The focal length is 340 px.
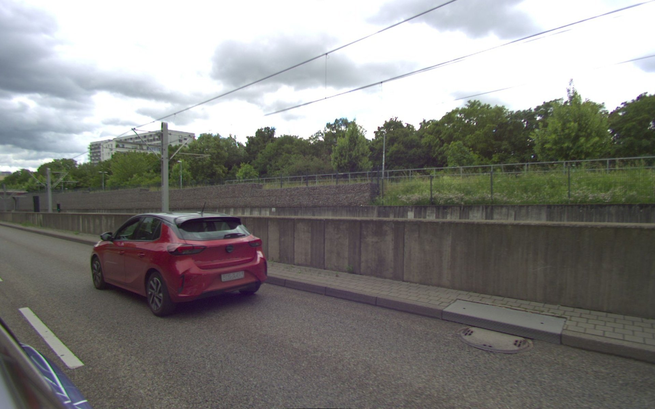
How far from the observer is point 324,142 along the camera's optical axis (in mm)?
52246

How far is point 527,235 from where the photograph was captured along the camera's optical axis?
179 inches

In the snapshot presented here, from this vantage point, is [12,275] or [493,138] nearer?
[12,275]

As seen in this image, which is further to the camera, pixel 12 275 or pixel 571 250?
pixel 12 275

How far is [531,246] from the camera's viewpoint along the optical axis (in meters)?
4.55

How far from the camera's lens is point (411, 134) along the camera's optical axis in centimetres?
5291

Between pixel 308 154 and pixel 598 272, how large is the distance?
48.3 m

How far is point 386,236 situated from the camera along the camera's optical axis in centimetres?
597

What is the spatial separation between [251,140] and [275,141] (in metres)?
4.32

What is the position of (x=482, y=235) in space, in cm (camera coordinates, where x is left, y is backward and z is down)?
(-231, -491, 44)

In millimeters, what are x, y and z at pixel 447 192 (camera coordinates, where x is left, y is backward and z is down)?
(-5536, -15123, -457)

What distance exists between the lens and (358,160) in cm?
2718

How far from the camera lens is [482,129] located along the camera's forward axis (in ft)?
134

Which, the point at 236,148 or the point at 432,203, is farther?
the point at 236,148

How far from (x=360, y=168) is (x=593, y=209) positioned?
680 inches

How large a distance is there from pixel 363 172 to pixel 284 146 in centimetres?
3047

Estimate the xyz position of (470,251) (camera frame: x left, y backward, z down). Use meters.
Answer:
(-2.20, -5.04, 0.70)

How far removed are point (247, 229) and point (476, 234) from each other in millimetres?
3298

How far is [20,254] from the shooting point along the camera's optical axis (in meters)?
11.5

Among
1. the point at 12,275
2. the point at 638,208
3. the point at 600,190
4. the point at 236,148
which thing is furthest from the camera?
the point at 236,148

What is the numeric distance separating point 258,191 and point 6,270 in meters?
15.7

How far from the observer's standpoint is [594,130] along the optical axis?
18060 millimetres

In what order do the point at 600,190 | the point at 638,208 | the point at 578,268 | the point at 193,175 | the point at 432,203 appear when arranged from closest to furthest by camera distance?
the point at 578,268 < the point at 638,208 < the point at 600,190 < the point at 432,203 < the point at 193,175
